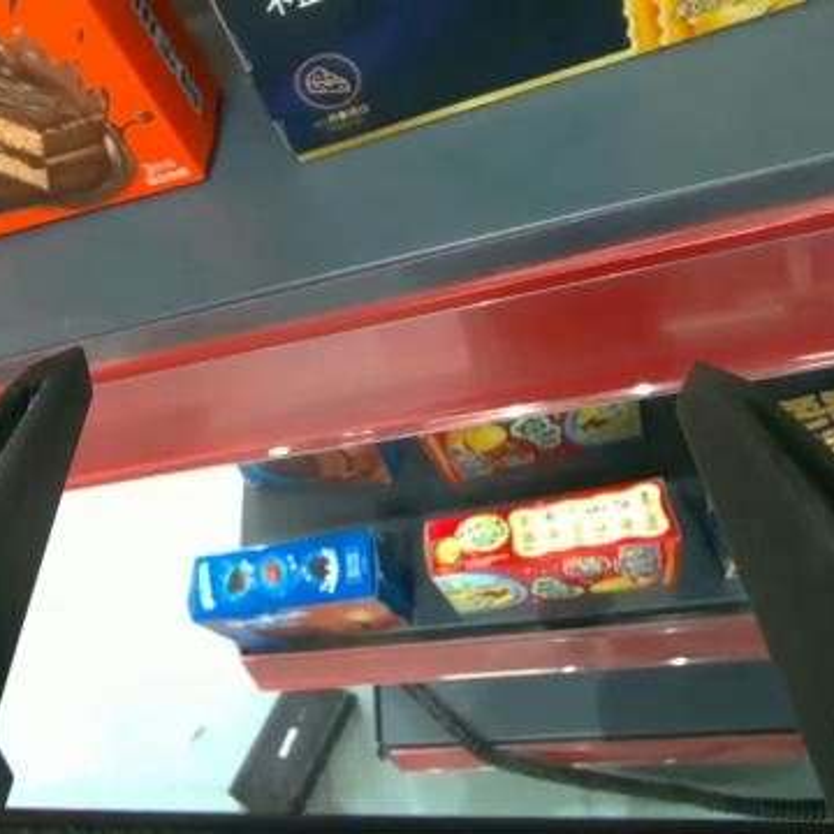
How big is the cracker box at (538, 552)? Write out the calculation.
Actual size ≈ 14.9 cm
Endpoints: (429, 570), (678, 529)
Apparent size = √((678 - 429)² + (570 - 529)²) = 252 px
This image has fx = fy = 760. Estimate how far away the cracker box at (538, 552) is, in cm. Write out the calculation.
Depth = focal length · actual size / apparent size = 760 · 14.9 / 252 = 44.9 cm
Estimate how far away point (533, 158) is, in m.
0.192
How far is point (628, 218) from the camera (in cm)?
17.6
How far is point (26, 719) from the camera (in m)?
1.210
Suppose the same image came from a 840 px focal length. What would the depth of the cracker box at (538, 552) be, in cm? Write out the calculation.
Depth = focal length · actual size / apparent size = 840 · 14.9 / 252 = 49.7 cm
